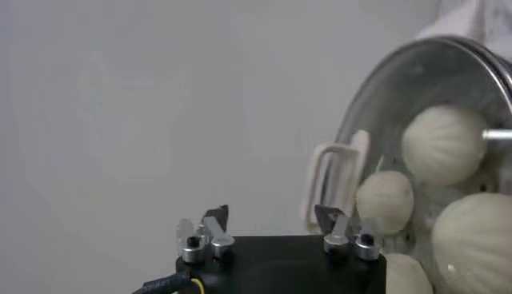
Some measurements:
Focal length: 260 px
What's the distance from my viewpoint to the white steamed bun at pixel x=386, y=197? 288 mm.
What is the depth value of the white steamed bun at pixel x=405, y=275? 243 mm.
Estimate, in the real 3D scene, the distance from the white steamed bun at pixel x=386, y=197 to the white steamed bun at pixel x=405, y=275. 78 mm.
